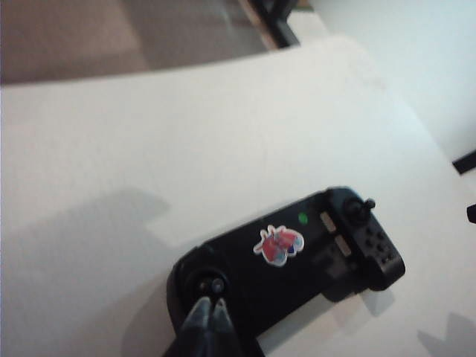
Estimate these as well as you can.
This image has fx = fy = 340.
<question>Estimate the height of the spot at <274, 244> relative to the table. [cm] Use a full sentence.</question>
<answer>Relative to the table, the height of the spot at <274, 244> is 2.5 centimeters.</answer>
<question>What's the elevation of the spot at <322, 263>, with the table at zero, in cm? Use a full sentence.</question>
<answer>Measured up from the table, the spot at <322, 263> is at 2.7 centimeters.</answer>
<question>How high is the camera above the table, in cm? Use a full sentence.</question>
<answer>The camera is 28.2 centimeters above the table.</answer>
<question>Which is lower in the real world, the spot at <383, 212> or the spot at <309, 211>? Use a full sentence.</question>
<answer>The one that's lower is the spot at <383, 212>.</answer>
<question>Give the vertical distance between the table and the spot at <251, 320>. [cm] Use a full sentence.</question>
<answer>Measured up from the table, the spot at <251, 320> is at 3.0 centimeters.</answer>
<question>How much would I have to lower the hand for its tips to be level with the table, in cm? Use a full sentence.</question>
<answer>The tool tip's height over the table is 18.5 centimeters.</answer>
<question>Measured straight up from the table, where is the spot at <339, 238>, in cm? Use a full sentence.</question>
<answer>Relative to the table, the height of the spot at <339, 238> is 2.7 centimeters.</answer>
